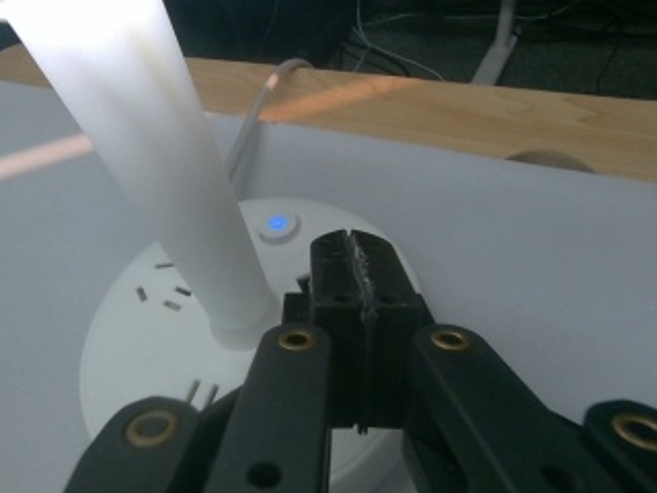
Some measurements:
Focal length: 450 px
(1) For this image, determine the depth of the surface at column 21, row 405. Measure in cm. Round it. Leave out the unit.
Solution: 17
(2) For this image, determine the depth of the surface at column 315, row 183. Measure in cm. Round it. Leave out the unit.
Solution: 23
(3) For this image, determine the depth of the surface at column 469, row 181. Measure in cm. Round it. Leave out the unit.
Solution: 22
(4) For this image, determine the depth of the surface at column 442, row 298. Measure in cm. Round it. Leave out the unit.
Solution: 18
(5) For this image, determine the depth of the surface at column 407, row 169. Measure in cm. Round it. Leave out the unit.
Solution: 23
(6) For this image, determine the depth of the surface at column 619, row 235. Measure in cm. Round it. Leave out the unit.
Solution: 19
